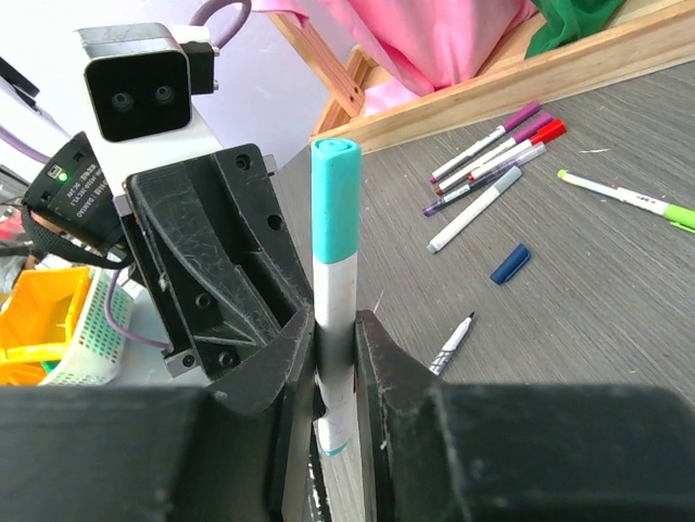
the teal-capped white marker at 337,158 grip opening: 12 millimeters
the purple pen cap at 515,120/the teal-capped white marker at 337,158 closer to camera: the teal-capped white marker
